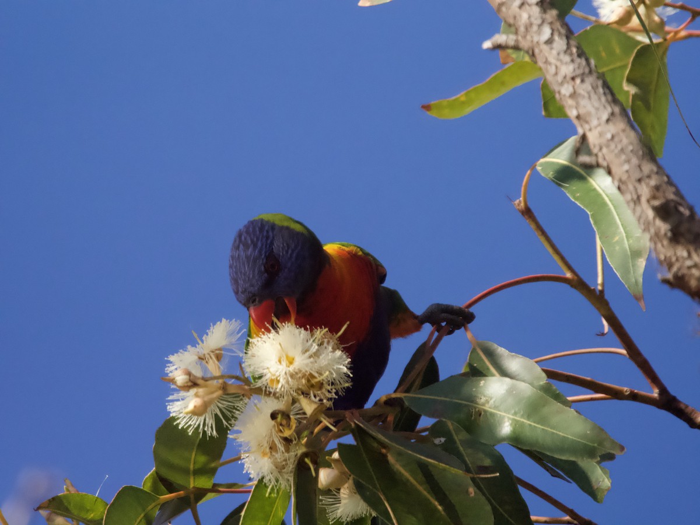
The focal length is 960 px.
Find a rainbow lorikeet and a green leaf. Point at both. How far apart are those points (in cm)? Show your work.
Rainbow lorikeet: pixel (325, 295), depth ≈ 55.0 cm
Green leaf: pixel (512, 416), depth ≈ 40.5 cm
Gap across the image ≈ 9.4 cm
Depth gap = 55.0 - 40.5 = 14.5 cm
Total distance = √(gap across the image² + depth gap²) = √(9.4² + 14.5²) = 17.3 cm
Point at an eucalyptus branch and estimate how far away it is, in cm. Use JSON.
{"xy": [589, 294], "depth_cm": 49.7}
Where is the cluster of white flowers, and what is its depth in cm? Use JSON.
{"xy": [199, 382], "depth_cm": 38.4}
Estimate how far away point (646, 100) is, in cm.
48.1
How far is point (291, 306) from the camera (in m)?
0.541
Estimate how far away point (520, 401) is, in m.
0.405
